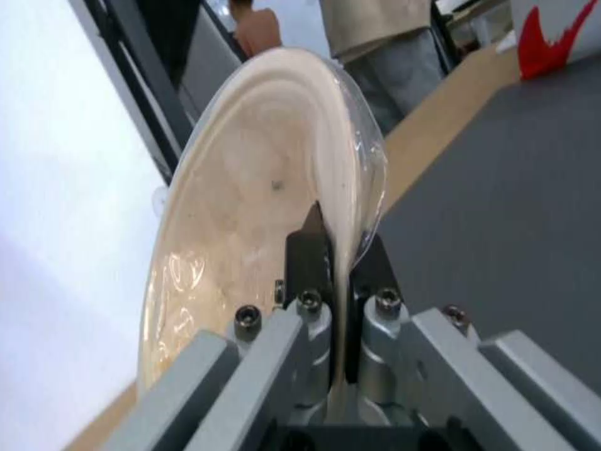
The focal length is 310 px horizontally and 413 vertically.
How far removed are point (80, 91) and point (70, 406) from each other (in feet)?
1.32

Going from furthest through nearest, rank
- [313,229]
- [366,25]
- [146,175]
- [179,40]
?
1. [366,25]
2. [179,40]
3. [146,175]
4. [313,229]

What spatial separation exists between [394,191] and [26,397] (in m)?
0.67

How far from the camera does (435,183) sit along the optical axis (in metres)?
0.48

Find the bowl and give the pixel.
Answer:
[251, 189]

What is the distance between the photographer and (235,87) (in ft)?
0.56

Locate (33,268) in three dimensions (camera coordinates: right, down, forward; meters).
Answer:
(-0.430, 0.053, 0.485)

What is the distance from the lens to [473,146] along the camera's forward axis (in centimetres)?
50.1

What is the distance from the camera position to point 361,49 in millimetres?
1129

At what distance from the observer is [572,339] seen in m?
0.22

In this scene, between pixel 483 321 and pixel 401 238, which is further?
pixel 401 238

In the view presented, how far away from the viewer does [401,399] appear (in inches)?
3.72

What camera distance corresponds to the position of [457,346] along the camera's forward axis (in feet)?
0.25

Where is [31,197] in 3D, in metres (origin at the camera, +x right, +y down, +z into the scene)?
(-0.426, -0.033, 0.478)

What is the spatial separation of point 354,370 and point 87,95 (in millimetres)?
574

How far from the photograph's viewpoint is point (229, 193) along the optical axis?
19.5 centimetres

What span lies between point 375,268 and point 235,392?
0.06 m

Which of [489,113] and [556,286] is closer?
[556,286]
